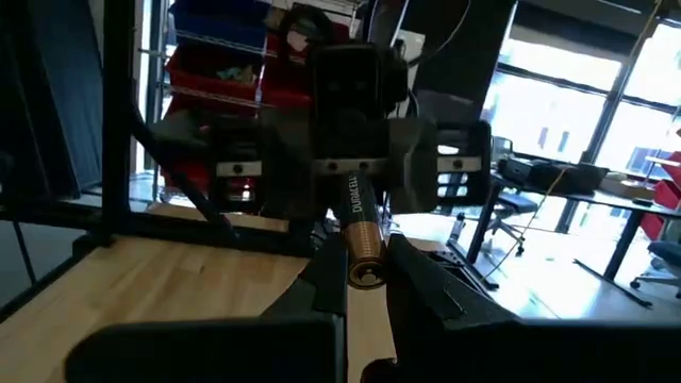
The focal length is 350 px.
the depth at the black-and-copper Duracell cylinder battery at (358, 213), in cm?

Close to 11.0 cm.

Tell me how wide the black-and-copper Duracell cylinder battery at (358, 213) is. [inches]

0.4 in, roughly.

